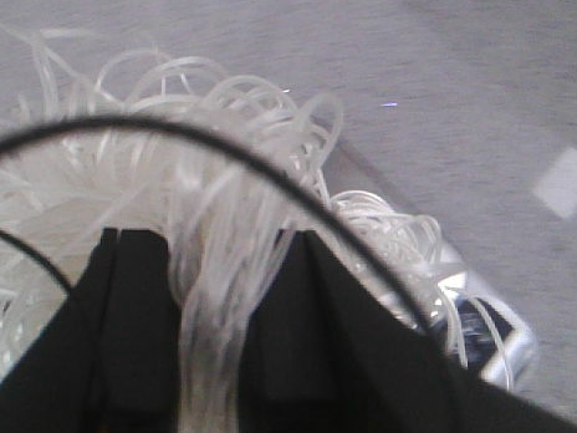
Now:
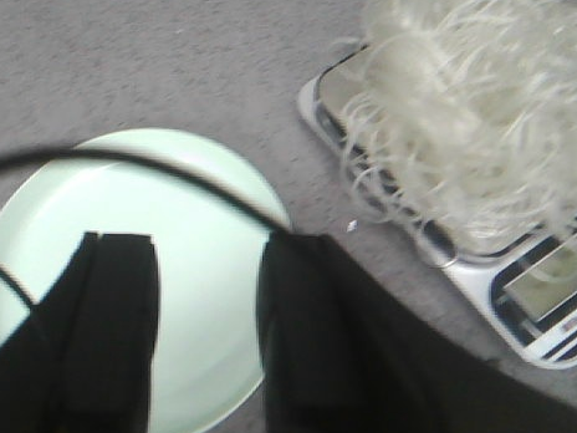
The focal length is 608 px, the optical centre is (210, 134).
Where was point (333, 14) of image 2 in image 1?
hidden
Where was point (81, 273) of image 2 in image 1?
on the gripper
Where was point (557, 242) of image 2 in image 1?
hidden
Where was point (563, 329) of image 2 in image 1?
out of view
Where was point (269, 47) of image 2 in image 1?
hidden
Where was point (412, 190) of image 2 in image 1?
hidden
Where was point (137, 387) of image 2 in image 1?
on the gripper
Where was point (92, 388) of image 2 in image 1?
on the gripper
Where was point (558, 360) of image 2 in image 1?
out of view
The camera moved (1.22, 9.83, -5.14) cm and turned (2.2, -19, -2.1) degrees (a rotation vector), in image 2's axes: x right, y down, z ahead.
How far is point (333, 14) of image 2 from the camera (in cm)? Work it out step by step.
Match in image 1: hidden, so can't triangulate
Depth by eye ≈ 44.4 cm
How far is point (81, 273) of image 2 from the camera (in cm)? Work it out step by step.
Match in image 1: it moves with the camera, so can't triangulate
Depth by eye ≈ 9.5 cm
